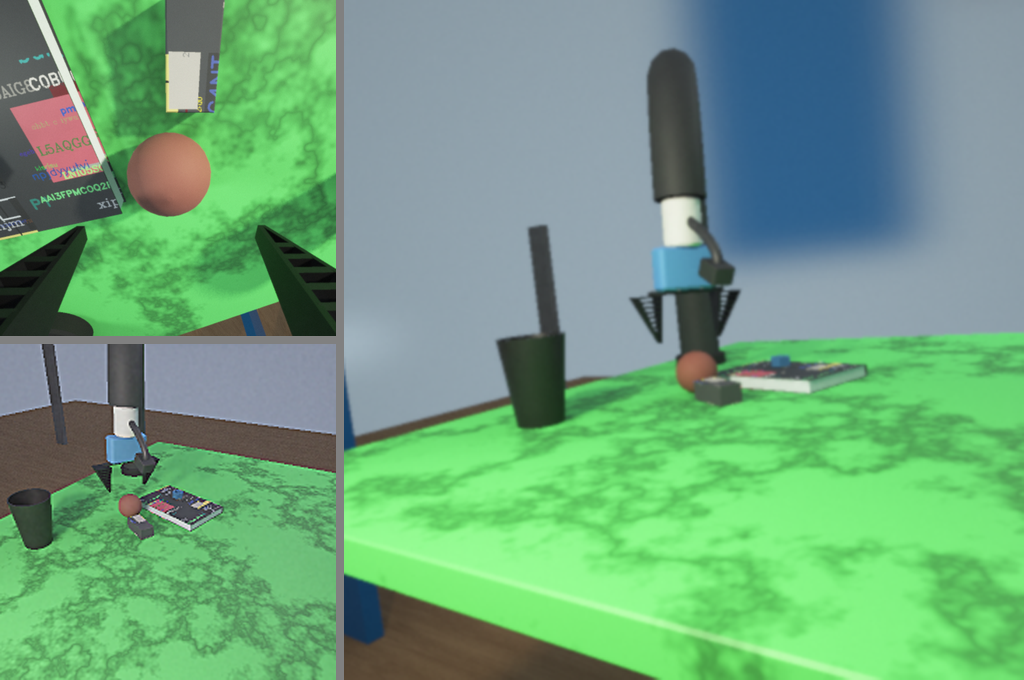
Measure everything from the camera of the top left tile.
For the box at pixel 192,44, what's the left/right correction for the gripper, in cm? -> 1.2 centimetres to the right.
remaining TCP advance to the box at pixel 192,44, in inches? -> 1.8 inches.
